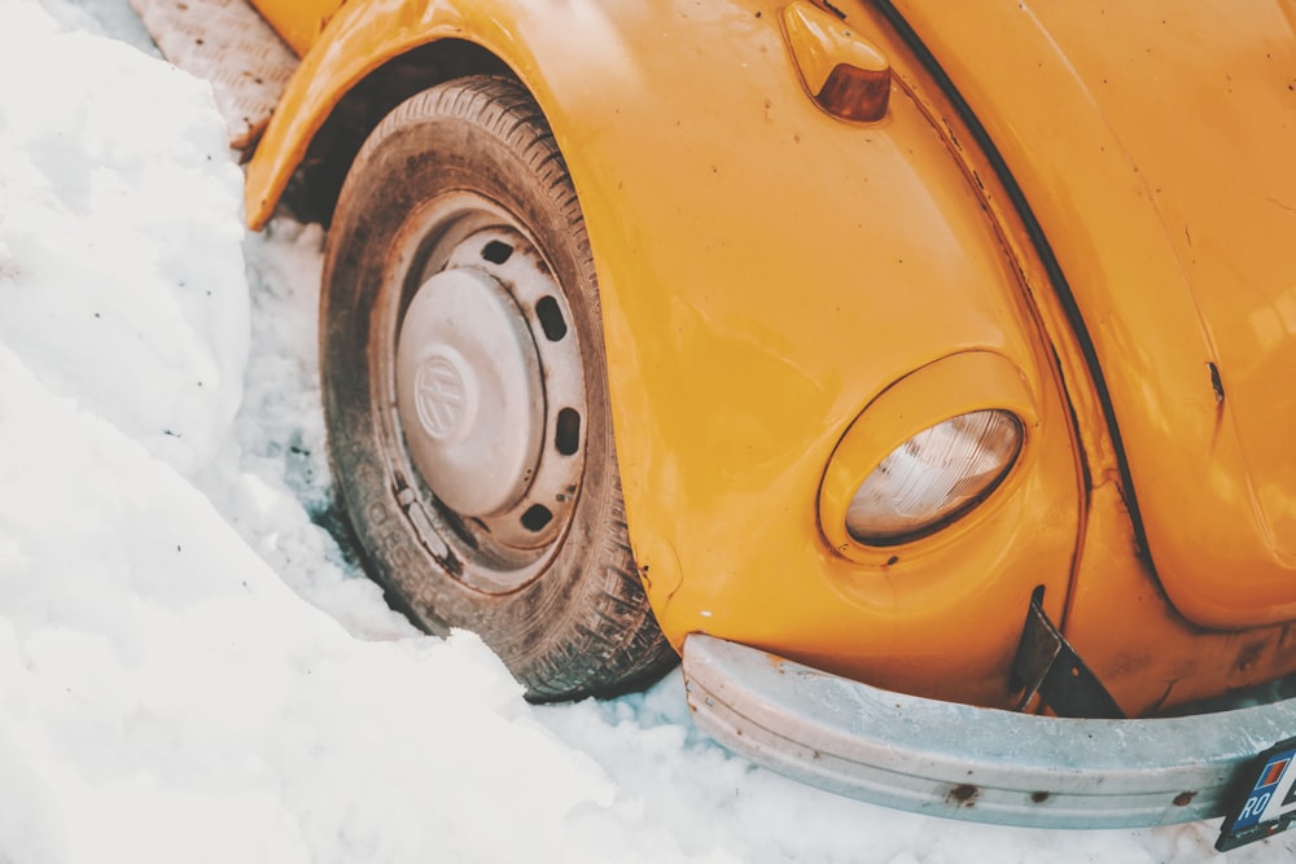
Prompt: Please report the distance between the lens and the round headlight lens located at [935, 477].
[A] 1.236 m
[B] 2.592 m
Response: A

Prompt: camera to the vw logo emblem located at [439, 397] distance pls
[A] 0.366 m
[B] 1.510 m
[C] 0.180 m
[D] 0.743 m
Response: B

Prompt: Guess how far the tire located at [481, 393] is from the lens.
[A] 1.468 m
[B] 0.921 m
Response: A

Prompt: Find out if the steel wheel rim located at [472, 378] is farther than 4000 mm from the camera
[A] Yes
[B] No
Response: B

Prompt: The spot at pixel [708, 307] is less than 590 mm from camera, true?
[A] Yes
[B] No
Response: B

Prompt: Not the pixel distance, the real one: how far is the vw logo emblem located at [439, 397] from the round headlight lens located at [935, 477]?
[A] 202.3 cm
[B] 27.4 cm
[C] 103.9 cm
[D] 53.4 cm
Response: D

